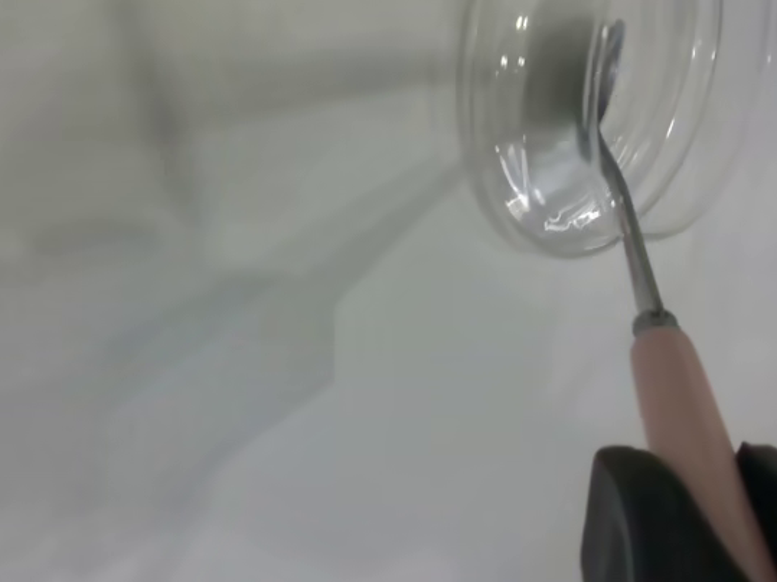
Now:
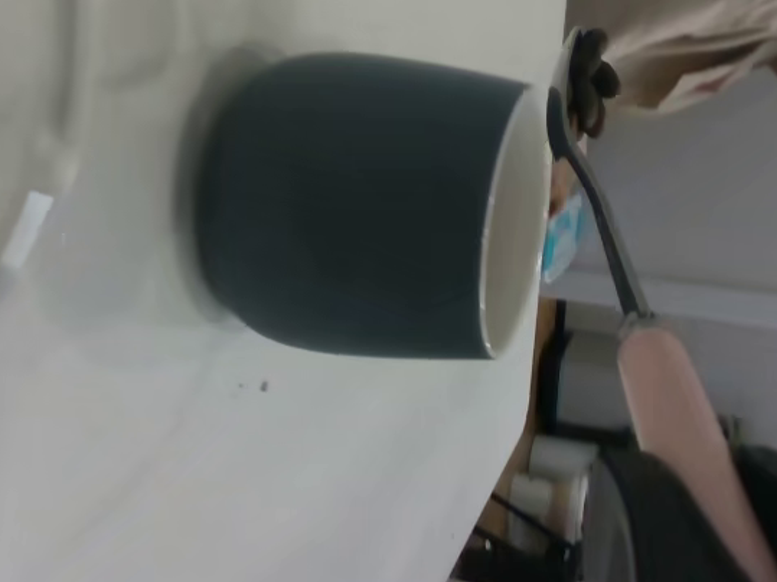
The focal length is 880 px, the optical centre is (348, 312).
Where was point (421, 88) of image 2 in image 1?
out of view
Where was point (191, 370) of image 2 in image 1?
out of view
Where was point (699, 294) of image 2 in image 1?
out of view
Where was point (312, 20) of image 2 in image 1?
out of view
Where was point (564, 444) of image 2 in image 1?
out of view
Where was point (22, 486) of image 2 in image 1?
[726, 146]
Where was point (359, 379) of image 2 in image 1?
out of view
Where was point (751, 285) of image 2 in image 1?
out of view
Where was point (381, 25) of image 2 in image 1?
out of view
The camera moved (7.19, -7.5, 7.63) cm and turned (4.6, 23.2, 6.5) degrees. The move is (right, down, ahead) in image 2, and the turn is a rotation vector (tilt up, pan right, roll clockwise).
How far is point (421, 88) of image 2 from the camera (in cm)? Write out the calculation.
Match in image 1: out of view, so can't triangulate
Depth ≈ 23.6 cm
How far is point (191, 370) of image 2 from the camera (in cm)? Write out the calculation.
Match in image 1: out of view, so can't triangulate
Depth ≈ 27.3 cm
